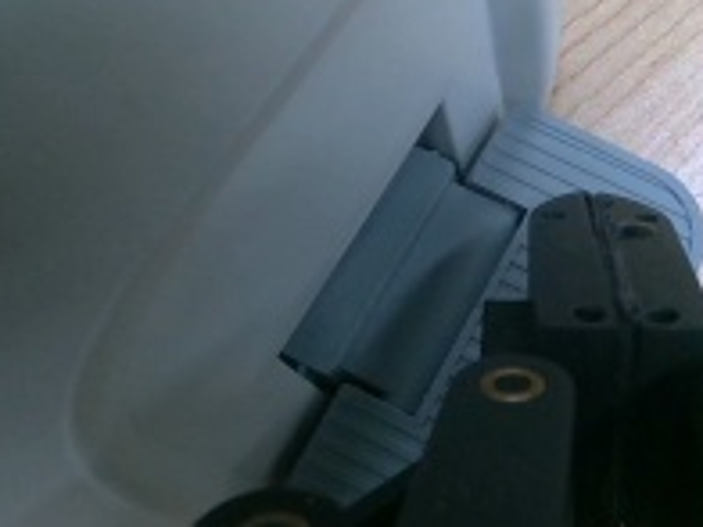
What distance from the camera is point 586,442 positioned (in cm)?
7.7

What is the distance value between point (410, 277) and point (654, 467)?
0.04 meters

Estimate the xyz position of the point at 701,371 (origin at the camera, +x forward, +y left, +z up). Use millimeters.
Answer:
(72, -34, -11)

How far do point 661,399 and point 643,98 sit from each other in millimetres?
74

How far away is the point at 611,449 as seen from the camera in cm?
7.7

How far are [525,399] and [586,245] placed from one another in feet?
0.09

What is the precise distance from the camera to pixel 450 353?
9.7cm

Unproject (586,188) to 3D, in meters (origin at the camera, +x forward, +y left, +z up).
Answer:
(0.104, -0.032, 0.010)

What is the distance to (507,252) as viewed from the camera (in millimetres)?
101

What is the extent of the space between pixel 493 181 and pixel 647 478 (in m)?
0.04

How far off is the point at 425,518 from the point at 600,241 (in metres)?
0.04

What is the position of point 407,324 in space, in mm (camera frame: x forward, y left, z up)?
(97, -7, -7)

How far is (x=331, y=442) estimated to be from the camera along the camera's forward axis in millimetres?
97

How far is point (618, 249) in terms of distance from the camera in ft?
0.28

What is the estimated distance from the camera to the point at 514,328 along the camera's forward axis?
0.08m

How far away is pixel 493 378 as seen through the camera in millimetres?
71

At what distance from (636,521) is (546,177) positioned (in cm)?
4.7

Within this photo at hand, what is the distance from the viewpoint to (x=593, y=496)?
0.258 feet
